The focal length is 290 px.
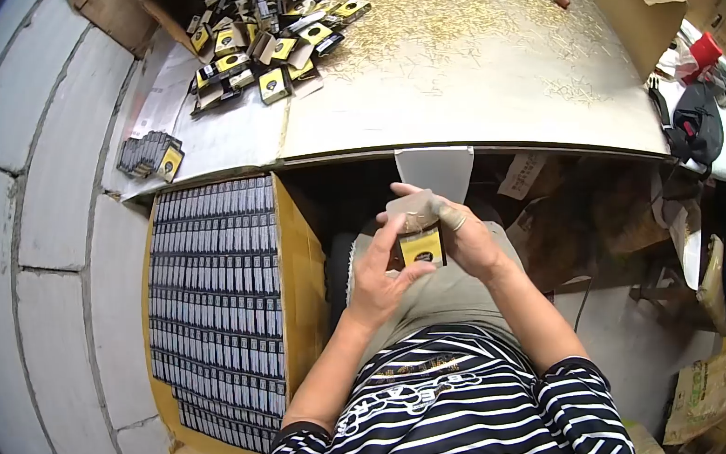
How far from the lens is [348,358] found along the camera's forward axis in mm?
341

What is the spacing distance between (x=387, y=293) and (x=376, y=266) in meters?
0.041

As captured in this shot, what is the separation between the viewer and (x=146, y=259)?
1.728ft

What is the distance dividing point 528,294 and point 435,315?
0.668 feet

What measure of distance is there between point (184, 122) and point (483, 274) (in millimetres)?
669

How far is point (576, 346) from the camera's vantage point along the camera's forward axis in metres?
0.279

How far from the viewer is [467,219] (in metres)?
0.297

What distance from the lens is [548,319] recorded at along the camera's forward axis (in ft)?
0.970

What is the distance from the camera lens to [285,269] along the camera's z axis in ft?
1.509

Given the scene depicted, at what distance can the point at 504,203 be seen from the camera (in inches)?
31.85

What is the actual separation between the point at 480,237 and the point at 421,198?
3.05 inches

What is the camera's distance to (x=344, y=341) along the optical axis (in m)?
0.342

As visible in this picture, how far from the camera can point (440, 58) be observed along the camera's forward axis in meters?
0.419

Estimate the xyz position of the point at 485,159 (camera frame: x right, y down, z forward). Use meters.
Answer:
(0.412, -0.231, 0.885)

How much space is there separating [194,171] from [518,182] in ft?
2.770

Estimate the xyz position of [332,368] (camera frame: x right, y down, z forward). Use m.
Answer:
(-0.042, 0.185, 0.341)

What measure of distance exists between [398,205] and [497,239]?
1.071ft

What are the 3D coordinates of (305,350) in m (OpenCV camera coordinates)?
(-0.106, 0.224, 0.481)
